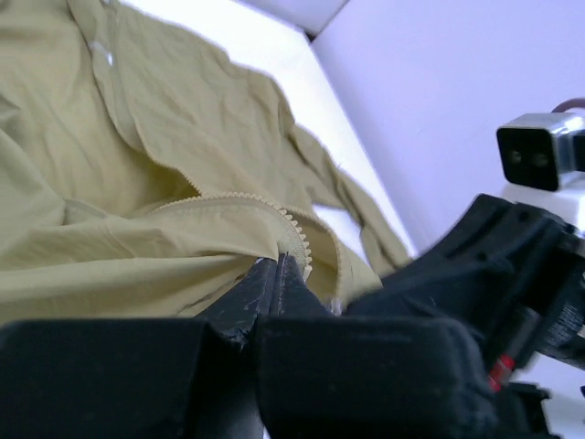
Of the two, the zipper teeth @ (x=297, y=233) and the point at (x=428, y=159), which is closest to the camera? The zipper teeth @ (x=297, y=233)
What's the camera depth reading for the point at (x=179, y=150) (cm)? 39.0 cm
What's the additional depth of the point at (x=43, y=38) compared with the point at (x=553, y=142) (cm)? 15.4 cm
From this vantage point, how far off is the point at (x=136, y=346) (cm)? 3.3 cm
Is the point at (x=380, y=54) more distant from the camera than 100 cm? No
